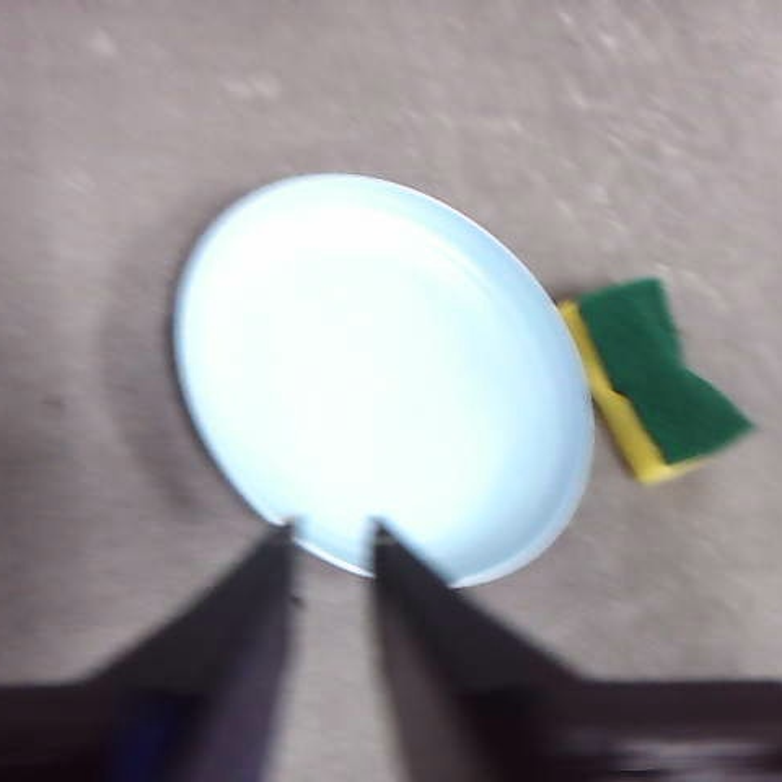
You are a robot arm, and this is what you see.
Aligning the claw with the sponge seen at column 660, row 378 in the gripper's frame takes 16.7 centimeters to the right and 5.6 centimeters down.
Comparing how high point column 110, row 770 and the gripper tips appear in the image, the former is lower.
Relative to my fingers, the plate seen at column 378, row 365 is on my right.
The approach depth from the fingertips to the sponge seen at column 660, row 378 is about 25.5 centimeters.
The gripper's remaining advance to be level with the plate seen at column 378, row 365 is 22.8 centimeters.
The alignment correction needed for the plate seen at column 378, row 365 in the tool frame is 2.1 centimeters to the right and 4.0 centimeters down.
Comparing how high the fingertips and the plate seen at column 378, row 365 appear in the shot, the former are lower.
